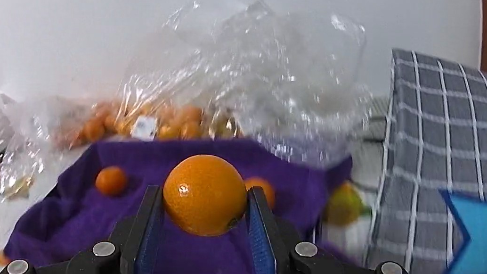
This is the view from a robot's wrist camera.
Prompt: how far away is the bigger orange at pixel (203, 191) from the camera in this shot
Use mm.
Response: Looks like 104 millimeters.

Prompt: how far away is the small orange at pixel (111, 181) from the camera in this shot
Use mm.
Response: Looks like 354 millimeters.

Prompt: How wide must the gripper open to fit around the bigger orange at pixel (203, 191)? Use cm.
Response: About 3.2 centimeters, judging by the image.

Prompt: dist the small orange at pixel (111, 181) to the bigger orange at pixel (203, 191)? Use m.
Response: Best guess: 0.282 meters.

